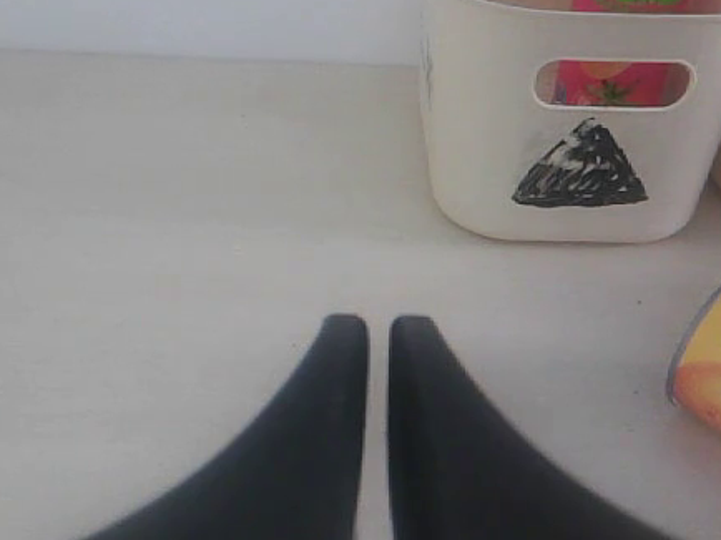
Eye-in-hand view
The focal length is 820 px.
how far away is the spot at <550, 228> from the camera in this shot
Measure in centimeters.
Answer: 44.6 centimeters.
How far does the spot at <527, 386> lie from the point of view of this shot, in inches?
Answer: 14.4 inches.
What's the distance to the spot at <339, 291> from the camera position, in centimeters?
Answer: 41.3 centimeters.
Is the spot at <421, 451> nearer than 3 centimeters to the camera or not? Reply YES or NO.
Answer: NO.
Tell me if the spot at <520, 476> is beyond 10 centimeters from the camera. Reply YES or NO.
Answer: NO.
